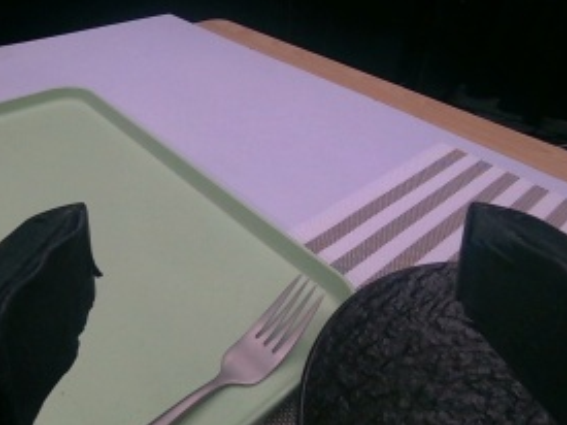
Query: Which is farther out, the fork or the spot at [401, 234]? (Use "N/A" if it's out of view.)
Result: spot at [401, 234]
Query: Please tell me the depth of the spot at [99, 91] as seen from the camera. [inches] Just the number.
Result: 18.1
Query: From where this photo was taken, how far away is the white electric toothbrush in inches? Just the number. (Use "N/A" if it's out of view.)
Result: N/A
